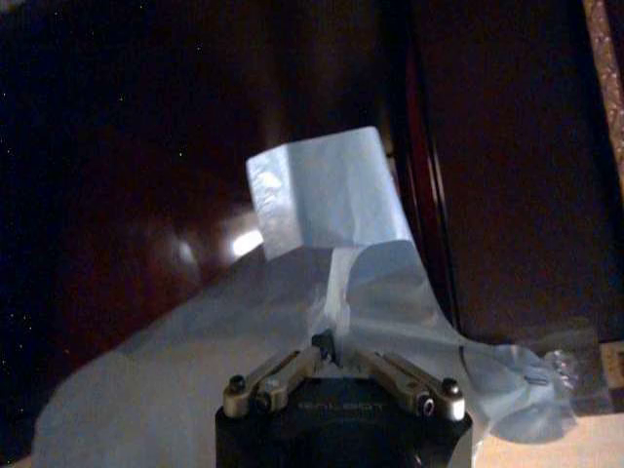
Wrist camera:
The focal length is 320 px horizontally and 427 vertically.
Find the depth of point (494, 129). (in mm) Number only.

324

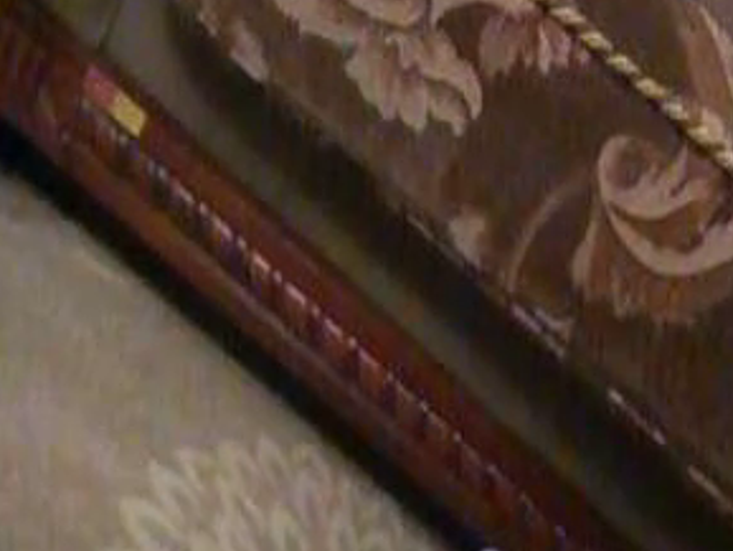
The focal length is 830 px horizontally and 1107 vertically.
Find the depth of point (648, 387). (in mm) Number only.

636

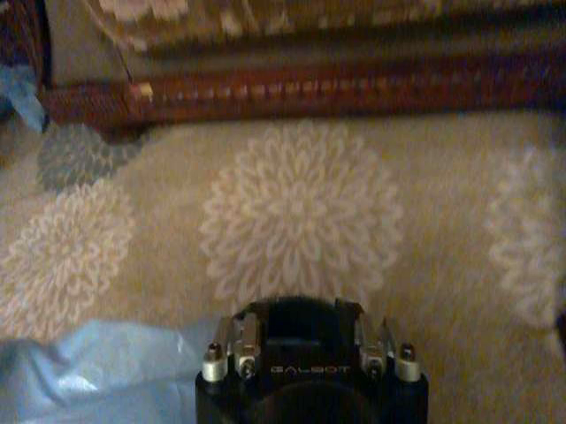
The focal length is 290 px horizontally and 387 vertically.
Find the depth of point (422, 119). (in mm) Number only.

687

